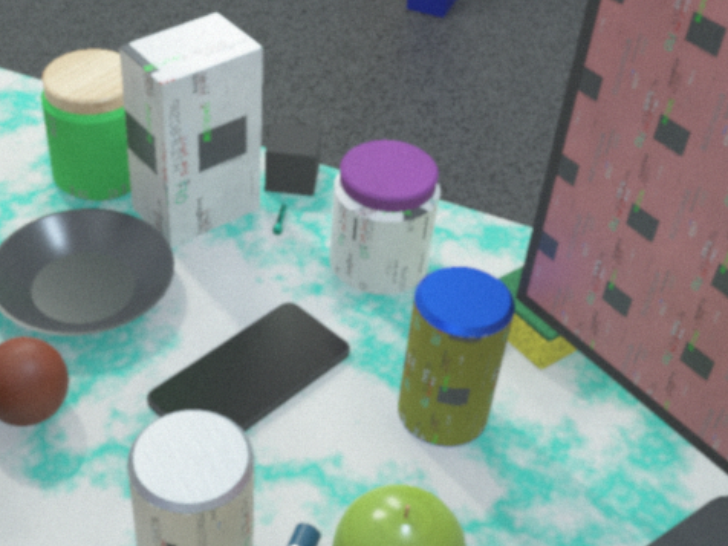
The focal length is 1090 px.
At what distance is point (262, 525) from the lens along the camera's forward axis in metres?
0.72

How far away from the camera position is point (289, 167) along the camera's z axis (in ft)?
3.14

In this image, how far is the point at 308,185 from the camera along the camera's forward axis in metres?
0.97

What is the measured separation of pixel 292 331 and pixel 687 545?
1.043 ft

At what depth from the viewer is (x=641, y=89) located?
1.914 feet

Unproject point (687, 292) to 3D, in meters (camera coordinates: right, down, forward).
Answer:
(0.176, 0.011, 0.614)

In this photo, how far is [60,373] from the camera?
74.4cm

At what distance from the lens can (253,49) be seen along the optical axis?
845mm

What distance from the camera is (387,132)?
2216 millimetres

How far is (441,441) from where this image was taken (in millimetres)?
774

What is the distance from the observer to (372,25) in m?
2.52

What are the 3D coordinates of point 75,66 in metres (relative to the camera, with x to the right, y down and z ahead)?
(-0.246, -0.177, 0.913)

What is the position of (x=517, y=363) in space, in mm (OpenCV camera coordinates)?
(118, 69, 850)
